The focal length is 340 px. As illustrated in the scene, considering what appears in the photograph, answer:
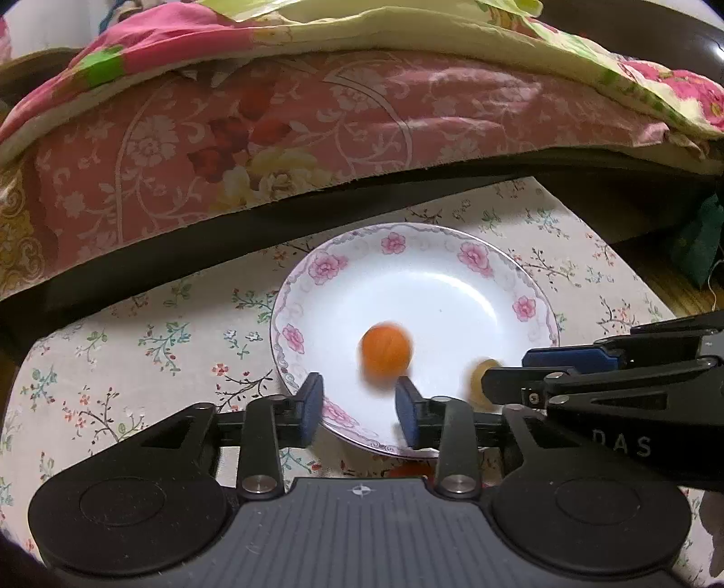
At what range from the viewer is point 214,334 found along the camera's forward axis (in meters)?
0.23

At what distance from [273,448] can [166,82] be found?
25.7cm

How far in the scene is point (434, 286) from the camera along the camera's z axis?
0.26 metres

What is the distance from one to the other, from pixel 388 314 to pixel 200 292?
153mm

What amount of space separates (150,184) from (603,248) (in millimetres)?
442

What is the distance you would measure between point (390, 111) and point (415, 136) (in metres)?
0.03

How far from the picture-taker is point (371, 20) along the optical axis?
197 mm

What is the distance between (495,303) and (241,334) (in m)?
0.19

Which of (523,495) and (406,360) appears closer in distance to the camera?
(523,495)

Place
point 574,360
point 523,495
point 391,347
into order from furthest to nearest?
point 391,347
point 574,360
point 523,495

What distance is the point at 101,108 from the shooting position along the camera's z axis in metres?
0.17

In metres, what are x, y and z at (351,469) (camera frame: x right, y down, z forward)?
(-0.006, 0.092, 0.173)

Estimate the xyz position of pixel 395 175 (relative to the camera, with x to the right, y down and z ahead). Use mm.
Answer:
(28, -110, 277)

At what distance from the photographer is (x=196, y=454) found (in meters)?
0.07

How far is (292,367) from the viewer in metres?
0.18

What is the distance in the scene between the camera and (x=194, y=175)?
8.64 inches

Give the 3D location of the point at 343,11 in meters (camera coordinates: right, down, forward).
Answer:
(-0.015, -0.237, 0.199)

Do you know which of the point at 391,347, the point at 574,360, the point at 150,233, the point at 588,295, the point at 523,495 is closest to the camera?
the point at 523,495

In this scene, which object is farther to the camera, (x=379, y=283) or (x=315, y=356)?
(x=379, y=283)

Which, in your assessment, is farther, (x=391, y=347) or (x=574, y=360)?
(x=391, y=347)

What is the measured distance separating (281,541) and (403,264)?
23.8 centimetres

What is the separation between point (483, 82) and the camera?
253 millimetres

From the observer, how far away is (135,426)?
0.18 metres
